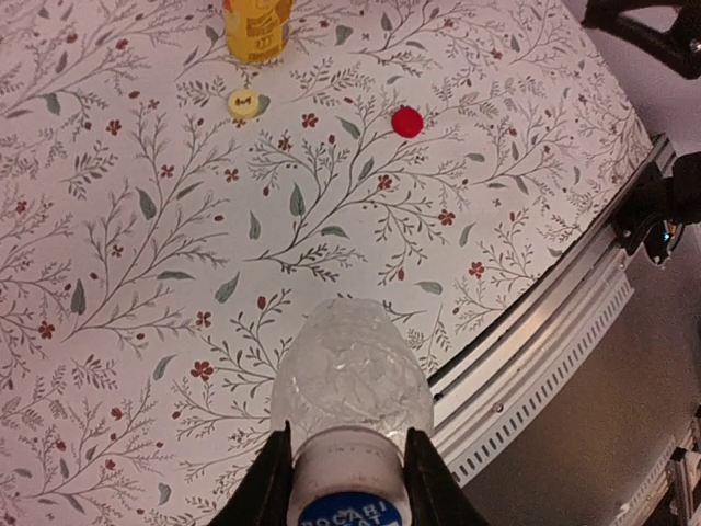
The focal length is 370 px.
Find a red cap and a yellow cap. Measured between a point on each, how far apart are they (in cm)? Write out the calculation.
Red cap: at (408, 121), depth ≈ 36.3 cm
Yellow cap: at (244, 99), depth ≈ 32.5 cm
Offset in the image plane ≈ 16.0 cm
Depth offset = 36.3 - 32.5 = 3.8 cm
Total distance = √(offset in the image plane² + depth offset²) = √(16.0² + 3.8²) = 16.4 cm
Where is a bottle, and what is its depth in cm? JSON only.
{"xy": [256, 24], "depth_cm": 28.0}
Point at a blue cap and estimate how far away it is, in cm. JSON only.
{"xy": [348, 509], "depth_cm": 7.0}
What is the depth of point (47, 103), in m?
0.287
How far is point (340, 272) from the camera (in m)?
0.341
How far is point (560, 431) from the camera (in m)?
0.384
